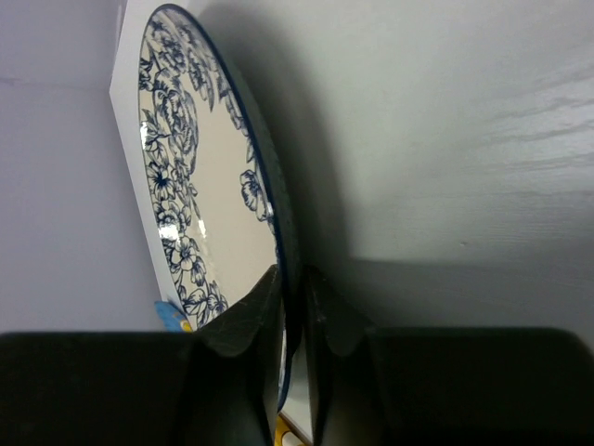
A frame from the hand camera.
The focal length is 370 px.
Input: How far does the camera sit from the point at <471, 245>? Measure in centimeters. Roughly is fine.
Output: The camera is 8 cm from the point at <471, 245>.
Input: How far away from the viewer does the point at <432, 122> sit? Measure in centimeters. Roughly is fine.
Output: Close to 9 cm.
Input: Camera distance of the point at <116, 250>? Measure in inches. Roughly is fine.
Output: Depth: 23 in.
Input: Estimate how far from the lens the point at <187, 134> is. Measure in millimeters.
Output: 221 mm from the camera.
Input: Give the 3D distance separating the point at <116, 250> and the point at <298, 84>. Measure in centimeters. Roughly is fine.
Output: Around 56 cm, point to point.
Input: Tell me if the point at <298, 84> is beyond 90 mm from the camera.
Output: yes
